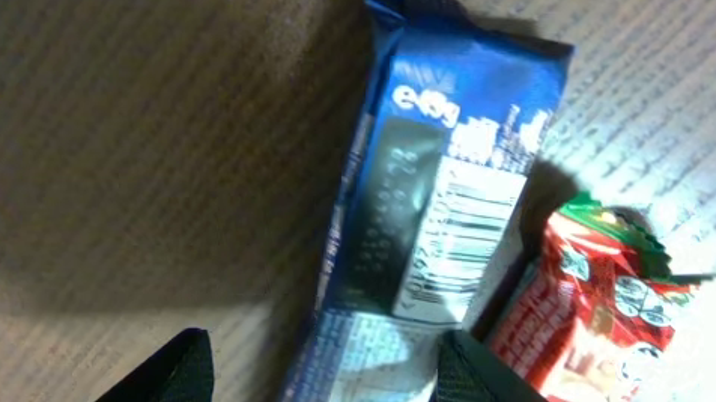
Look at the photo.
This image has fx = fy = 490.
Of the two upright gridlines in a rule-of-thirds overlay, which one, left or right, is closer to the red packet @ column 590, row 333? Right
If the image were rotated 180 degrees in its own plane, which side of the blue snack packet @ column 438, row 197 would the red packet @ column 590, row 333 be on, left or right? Left
